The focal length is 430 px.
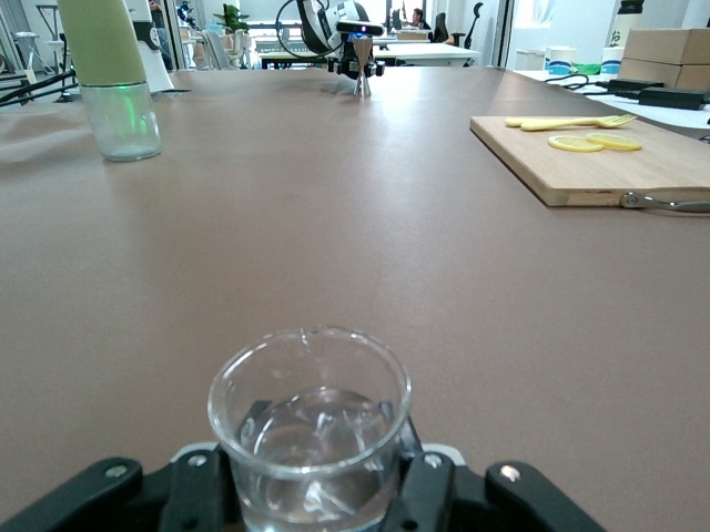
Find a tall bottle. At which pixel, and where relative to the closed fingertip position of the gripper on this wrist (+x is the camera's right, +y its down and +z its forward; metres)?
(112, 78), offset (-0.258, -0.268, 0.302)

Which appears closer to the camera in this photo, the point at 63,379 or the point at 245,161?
the point at 63,379

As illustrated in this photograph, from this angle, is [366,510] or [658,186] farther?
[658,186]

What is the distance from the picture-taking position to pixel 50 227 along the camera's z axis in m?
0.339

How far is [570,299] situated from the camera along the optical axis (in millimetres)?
244

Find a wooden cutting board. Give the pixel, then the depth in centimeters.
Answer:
(599,155), 44.3 centimeters

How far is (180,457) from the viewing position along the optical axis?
0.116 meters

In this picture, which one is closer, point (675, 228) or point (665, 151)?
point (675, 228)

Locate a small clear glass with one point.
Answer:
(312,421)

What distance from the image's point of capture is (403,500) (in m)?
0.094

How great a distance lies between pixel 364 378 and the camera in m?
0.155

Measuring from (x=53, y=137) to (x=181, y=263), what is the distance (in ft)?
1.629

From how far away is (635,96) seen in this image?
89.2 cm

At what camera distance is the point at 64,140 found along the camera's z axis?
60.8 centimetres

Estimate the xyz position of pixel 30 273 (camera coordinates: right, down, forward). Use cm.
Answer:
(-21.2, 0.3, 27.5)

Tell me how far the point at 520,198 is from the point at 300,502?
0.341 meters

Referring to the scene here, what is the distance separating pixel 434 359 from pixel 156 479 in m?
0.126

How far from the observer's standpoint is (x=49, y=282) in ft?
0.871

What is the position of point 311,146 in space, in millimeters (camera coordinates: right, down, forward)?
(-60, -158, 558)

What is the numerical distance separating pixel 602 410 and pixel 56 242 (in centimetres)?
36.3
